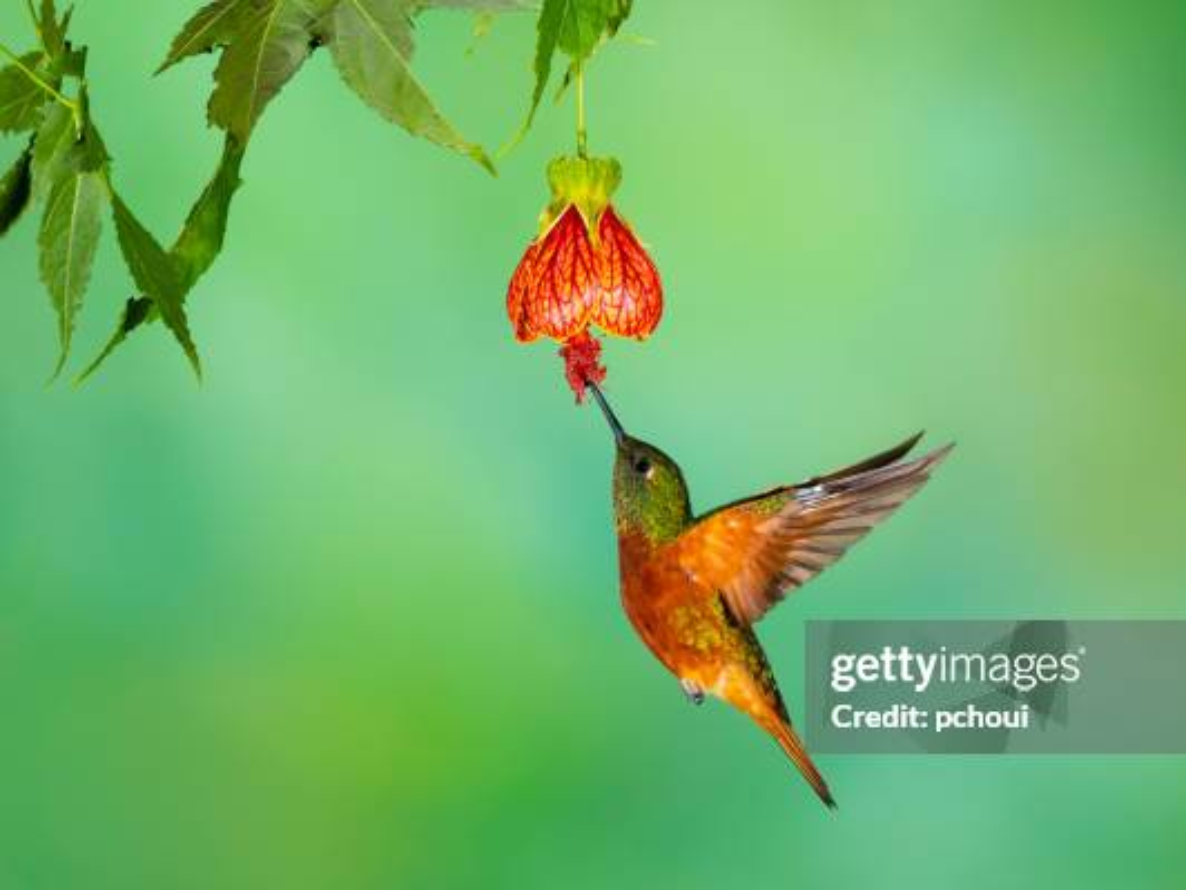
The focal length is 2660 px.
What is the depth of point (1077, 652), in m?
0.856
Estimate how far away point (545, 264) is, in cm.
52.9
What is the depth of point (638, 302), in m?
0.529
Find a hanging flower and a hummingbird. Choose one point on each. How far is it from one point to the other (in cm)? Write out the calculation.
Hanging flower: at (582, 271), depth ≈ 52.6 cm
Hummingbird: at (739, 565), depth ≈ 65.3 cm
Gap in the image plane ≈ 6.9 cm
Depth gap = 65.3 - 52.6 = 12.7 cm
Distance = sqrt(gap in the image plane^2 + depth gap^2) = sqrt(6.9^2 + 12.7^2) = 14.5 cm
